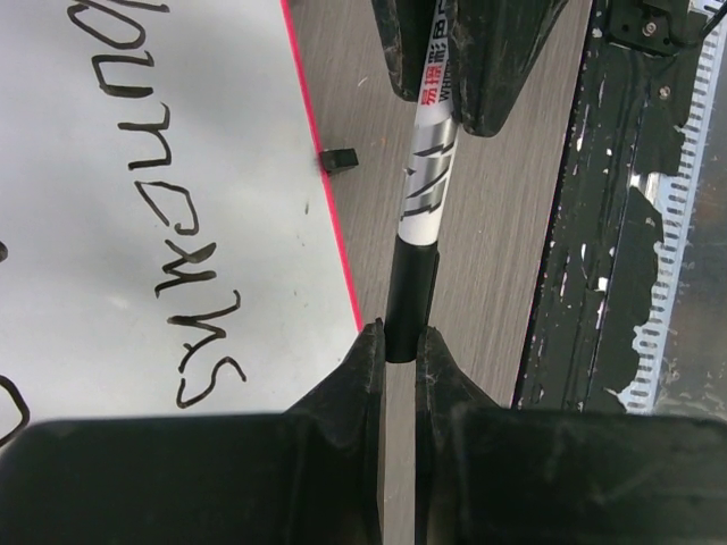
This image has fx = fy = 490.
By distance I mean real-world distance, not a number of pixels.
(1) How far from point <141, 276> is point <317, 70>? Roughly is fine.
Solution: roughly 22 cm
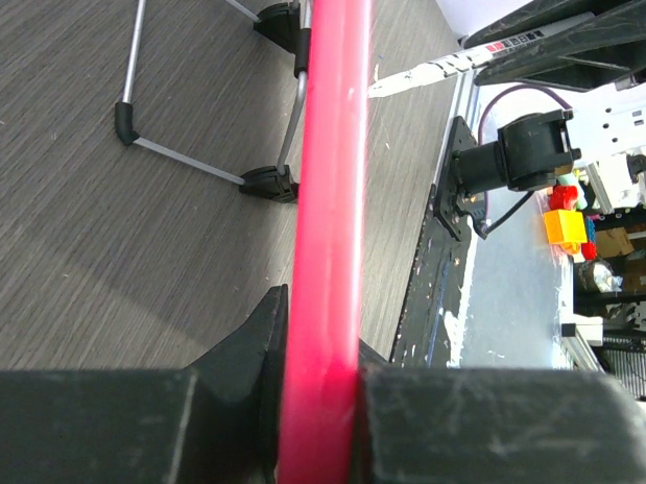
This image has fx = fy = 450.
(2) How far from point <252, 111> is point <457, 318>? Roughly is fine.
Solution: roughly 37 cm
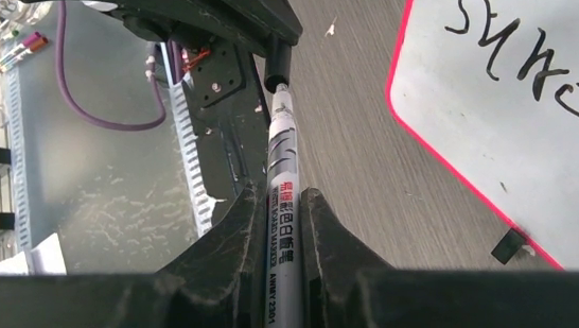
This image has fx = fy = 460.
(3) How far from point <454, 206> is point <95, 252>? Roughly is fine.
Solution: roughly 48 cm
